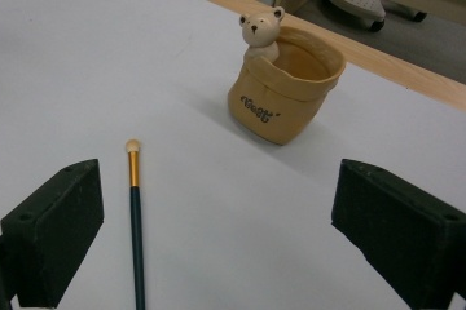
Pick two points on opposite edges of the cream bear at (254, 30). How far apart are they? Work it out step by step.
Real span ≈ 2.6 cm
Opposite edges: (242, 29), (278, 34)
Span in the image = √((278 - 242)² + (34 - 29)²) = 36 px
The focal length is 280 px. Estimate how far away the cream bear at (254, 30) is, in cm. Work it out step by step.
Depth = focal length · real span / span in the image = 280 · 2.6 / 36 = 20.2 cm
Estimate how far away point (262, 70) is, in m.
0.218
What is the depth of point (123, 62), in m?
0.323
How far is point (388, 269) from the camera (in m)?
0.076
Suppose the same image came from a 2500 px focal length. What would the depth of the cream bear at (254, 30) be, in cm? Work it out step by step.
Depth = focal length · real span / span in the image = 2500 · 2.6 / 36 = 180.6 cm
